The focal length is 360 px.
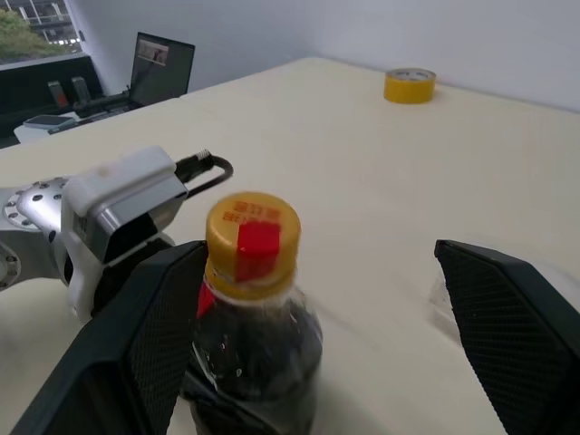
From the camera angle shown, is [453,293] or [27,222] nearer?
[453,293]

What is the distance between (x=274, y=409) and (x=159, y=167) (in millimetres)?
106

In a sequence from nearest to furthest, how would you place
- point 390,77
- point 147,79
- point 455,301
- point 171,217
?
point 455,301, point 171,217, point 390,77, point 147,79

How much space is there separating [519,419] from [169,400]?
7.0cm

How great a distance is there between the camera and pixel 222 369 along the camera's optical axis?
0.128 m

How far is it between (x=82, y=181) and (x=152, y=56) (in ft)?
3.668

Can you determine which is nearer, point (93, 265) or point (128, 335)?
point (128, 335)

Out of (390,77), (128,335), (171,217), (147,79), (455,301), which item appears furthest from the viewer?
(147,79)

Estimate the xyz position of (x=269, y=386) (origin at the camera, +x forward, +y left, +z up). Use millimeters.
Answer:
(128, 5, -61)

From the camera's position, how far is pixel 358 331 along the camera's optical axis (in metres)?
0.277

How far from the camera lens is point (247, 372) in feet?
0.413

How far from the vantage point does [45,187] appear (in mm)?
231

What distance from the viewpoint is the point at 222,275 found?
0.345 feet

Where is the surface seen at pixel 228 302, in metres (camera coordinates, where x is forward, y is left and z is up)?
(0.114, 0.018, -0.027)

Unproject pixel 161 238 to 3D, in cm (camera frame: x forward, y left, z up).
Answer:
(18.4, 6.4, -1.1)

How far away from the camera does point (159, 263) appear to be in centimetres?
7.9

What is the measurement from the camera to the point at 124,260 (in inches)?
6.87

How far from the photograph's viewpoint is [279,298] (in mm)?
115

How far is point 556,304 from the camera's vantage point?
6.6cm

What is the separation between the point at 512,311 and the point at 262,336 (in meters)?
0.079
